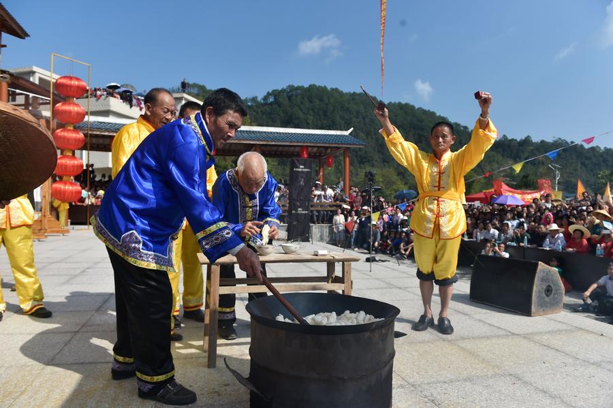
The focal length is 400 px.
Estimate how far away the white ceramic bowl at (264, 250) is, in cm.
290.0
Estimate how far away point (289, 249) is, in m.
3.090
